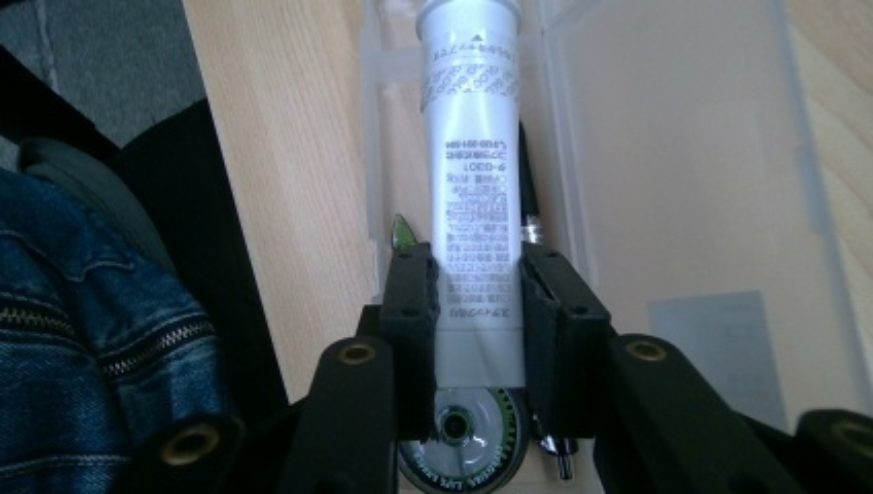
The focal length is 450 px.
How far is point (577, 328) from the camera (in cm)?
7.2
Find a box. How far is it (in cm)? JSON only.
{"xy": [678, 175], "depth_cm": 17.6}
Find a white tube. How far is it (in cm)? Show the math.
Location: (468, 27)
Edges: (433, 193), (517, 193)
Size in pixels = 517 - 433 = 84 px
Physical size ≈ 1.8 cm
Depth = focal length × physical size / size in pixels = 450 × 1.8 / 84 = 9.6 cm
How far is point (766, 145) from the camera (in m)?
0.17
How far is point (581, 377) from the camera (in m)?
0.07
